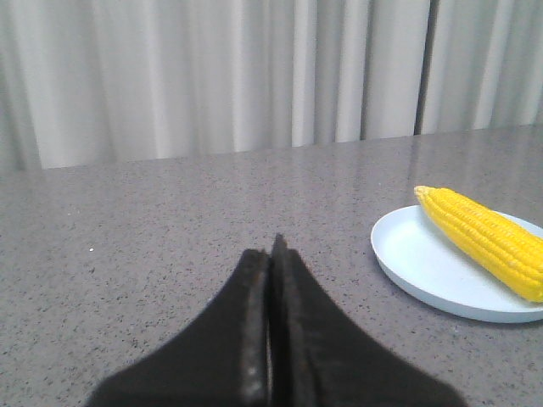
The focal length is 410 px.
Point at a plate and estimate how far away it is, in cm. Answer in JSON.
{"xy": [417, 256], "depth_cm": 41.8}
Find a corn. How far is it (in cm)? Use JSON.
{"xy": [502, 246], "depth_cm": 36.0}
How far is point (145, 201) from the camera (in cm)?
56.0
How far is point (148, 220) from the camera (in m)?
0.508
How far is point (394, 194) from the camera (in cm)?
56.2
